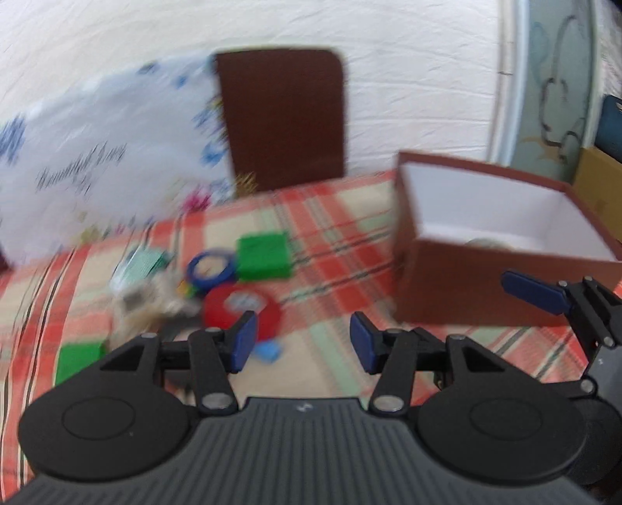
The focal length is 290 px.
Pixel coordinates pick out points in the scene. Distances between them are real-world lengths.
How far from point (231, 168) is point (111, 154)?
18.8cm

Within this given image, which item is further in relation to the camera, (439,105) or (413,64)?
(439,105)

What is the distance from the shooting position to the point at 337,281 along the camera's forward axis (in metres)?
0.302

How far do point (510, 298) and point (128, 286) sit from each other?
14.50 inches

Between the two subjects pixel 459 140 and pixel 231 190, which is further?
pixel 459 140

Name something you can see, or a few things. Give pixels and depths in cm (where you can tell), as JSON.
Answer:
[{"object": "blue tape roll", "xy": [212, 269], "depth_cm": 29.7}, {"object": "brown cardboard box", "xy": [501, 287]}, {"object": "plaid tablecloth", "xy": [334, 248], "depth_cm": 34.1}, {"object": "green block", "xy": [264, 256], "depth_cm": 30.9}, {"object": "red tape roll", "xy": [219, 307], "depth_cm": 23.2}]

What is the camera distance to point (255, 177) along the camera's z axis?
0.447m

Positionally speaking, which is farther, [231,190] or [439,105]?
[439,105]

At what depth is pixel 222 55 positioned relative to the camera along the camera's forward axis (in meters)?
0.324

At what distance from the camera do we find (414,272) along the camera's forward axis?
21.0 cm

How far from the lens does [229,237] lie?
360 millimetres

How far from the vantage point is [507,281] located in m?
0.165

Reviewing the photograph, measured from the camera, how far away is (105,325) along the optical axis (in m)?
0.251

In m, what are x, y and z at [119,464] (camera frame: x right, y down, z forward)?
(-0.034, 0.040, 0.035)

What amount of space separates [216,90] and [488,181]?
1.269ft

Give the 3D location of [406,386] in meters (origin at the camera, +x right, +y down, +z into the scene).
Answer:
(0.027, 0.035, 0.065)

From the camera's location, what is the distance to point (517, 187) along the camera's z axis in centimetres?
30.5

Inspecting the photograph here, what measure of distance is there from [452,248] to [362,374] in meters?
0.121
